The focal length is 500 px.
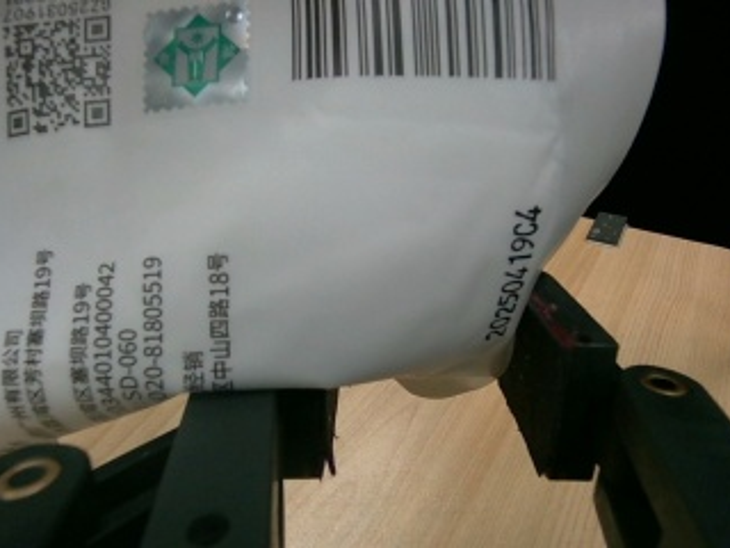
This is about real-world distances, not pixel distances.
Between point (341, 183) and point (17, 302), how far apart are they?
4.4 centimetres

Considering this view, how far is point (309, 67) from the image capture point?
0.208ft

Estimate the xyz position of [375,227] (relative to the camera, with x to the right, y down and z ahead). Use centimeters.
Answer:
(0.1, -0.6, 6.2)

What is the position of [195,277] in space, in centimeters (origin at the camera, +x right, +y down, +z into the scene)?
(-2.1, 0.0, 6.2)

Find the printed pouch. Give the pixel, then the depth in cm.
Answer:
(286, 229), 6.2 cm

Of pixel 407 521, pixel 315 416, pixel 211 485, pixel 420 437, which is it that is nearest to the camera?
pixel 211 485

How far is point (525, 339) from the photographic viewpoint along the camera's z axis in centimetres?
8.2

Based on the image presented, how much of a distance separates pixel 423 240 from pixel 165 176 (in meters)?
0.034

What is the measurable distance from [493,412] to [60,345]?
196 mm

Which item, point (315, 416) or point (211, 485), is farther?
point (315, 416)

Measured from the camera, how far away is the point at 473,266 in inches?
2.62

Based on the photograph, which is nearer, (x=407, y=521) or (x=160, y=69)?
(x=160, y=69)

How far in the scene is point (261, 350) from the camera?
2.51 inches

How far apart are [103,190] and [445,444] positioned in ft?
0.598

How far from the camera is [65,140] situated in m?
0.065

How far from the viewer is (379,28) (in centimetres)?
6.3

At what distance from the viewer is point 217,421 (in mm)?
61

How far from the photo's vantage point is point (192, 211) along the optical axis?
0.206 feet
